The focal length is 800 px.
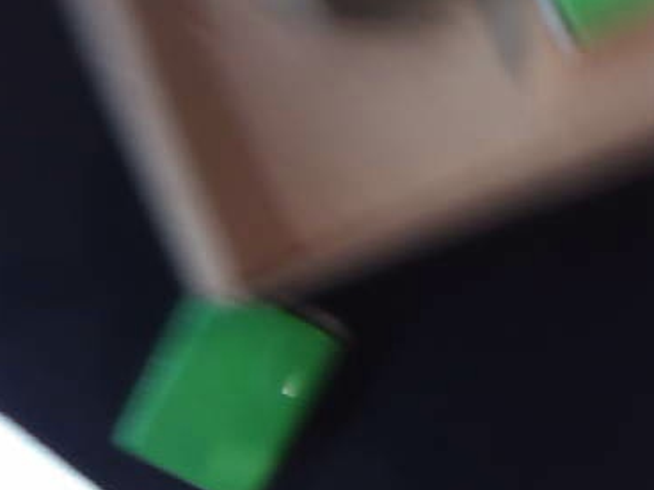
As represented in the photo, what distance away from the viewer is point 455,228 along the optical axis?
19.2 centimetres

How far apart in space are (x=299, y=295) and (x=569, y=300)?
6.5cm

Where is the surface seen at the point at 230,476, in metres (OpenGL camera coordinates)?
(-0.021, -0.052, -0.180)

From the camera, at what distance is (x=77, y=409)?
0.678 feet

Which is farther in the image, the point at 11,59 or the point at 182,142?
the point at 11,59

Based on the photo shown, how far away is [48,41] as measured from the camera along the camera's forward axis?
0.20 m

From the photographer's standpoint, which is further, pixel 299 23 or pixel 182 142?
pixel 299 23

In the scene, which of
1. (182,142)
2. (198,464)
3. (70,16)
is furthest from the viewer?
(70,16)

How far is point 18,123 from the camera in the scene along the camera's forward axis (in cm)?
20.7

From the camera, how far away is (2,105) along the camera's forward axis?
207 millimetres

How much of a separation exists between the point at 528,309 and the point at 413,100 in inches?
2.26

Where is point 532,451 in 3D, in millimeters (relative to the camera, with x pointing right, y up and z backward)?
(50, -50, -192)

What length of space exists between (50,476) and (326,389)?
0.07 metres

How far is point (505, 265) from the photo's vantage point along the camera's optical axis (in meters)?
0.19

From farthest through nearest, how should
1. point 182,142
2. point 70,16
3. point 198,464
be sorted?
1. point 70,16
2. point 198,464
3. point 182,142

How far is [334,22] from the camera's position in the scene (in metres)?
0.19

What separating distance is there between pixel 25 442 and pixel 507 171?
0.14 metres

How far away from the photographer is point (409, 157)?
193 millimetres

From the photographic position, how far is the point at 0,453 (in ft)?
0.69

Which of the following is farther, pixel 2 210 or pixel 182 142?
pixel 2 210

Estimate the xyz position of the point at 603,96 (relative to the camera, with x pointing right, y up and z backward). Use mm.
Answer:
(65, 35, -186)

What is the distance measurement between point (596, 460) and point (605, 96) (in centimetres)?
8.7
